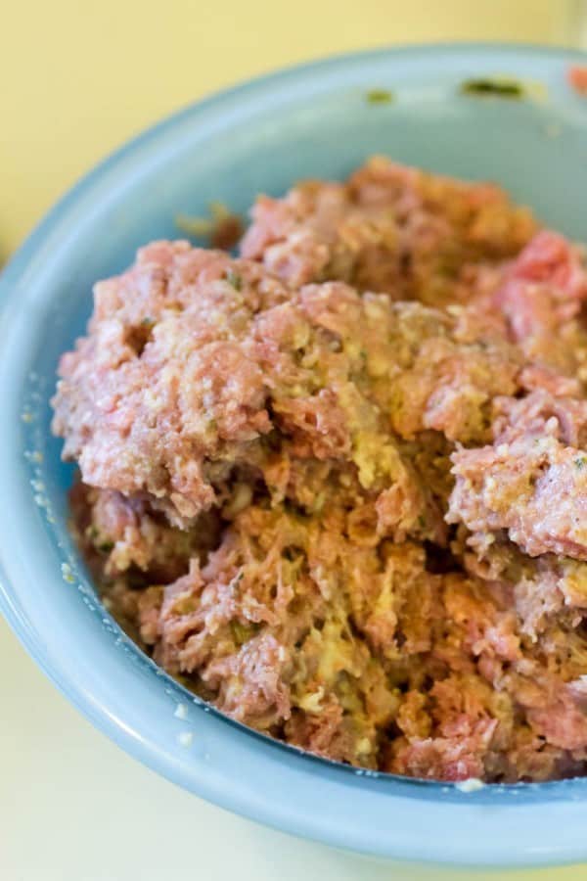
| z offset the spot at (242,169) from the spot at (54,731) | 2.7 inches |
| z offset the spot at (352,23) from the spot at (145,504) | 5.3 inches |
| depth reading for the chopped parsley near (493,88) | 16.1 inches |
| straight-line distance the spot at (145,504) to the chopped parsley near (493,88) | 6.8 inches |
